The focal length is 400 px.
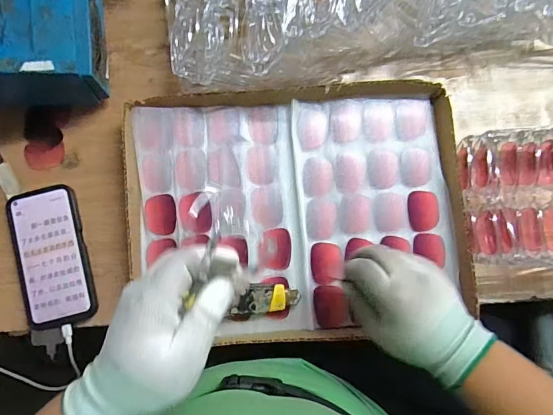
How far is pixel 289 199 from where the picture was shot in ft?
1.613

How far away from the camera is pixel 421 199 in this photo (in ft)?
1.622

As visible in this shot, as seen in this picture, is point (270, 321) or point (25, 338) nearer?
point (270, 321)

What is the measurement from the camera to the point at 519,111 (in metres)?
0.527

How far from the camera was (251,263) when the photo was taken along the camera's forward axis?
1.579ft

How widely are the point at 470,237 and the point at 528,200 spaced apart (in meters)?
0.077

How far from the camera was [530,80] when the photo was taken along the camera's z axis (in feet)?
1.733

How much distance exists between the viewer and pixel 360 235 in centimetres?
49.0

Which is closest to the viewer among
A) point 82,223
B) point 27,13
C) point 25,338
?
point 27,13

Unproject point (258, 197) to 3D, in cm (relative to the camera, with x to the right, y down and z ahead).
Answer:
(-2.2, -1.2, 48.9)

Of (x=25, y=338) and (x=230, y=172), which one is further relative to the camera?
(x=25, y=338)

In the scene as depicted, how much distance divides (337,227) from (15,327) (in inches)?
16.36

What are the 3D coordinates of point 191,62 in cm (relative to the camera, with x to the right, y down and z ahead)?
(-9.9, -16.8, 46.0)

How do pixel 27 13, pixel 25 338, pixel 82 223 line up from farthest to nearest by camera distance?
pixel 25 338 → pixel 82 223 → pixel 27 13

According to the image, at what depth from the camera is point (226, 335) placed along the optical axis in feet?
1.503

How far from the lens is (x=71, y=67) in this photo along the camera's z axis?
41.9 centimetres

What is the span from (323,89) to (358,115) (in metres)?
0.056

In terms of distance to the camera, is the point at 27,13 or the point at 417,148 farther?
the point at 417,148

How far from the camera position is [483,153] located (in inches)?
18.42

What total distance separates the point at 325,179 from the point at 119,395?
1.081 ft

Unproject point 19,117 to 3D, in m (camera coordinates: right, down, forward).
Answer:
(-0.330, -0.115, 0.502)

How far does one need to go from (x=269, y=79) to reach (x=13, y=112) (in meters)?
0.330

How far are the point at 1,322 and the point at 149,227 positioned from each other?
8.54 inches
